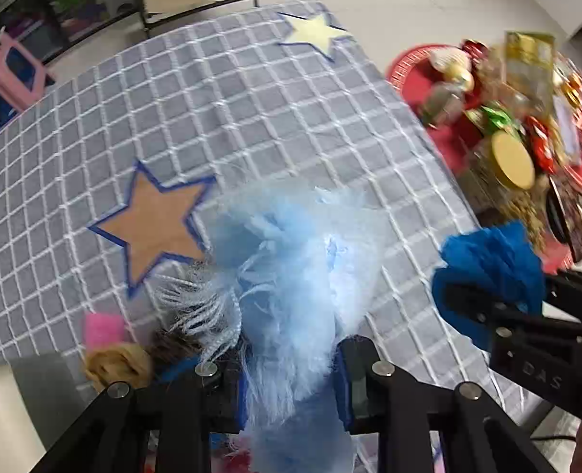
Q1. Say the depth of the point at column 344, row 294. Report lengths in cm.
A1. 8.8cm.

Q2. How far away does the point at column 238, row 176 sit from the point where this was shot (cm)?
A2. 35.1cm.

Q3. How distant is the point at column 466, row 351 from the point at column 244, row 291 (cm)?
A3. 36.7cm.

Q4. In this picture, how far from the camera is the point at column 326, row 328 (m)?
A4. 0.083m.

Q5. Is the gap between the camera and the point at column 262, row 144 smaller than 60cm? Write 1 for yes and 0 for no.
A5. 1

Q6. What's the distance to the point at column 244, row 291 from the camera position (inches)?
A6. 3.4in.

